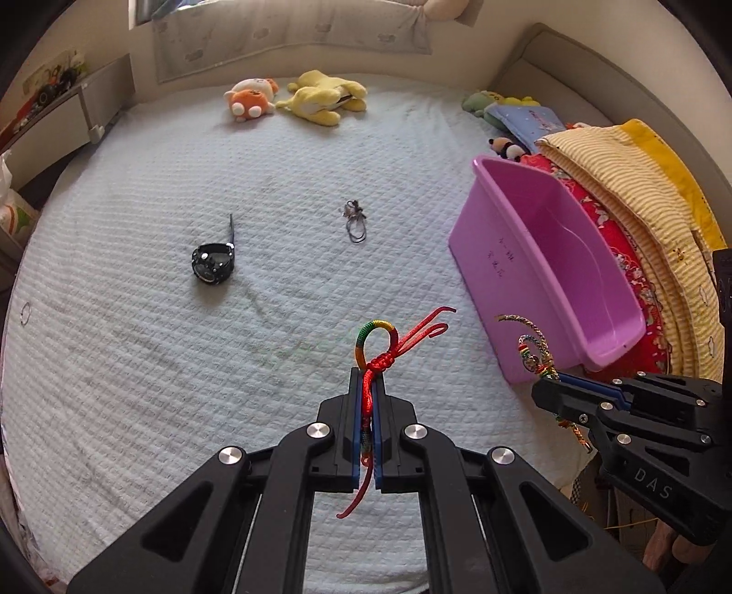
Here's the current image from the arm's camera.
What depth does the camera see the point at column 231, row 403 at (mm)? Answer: Around 309 mm.
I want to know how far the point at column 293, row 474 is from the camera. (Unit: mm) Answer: Around 60 mm.
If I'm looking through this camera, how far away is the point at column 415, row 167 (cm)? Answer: Around 61.4 cm.
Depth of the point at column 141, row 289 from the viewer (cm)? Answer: Around 34.5 cm.
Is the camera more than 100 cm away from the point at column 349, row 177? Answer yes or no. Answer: No.
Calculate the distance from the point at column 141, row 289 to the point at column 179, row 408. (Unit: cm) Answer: Around 20.7 cm.
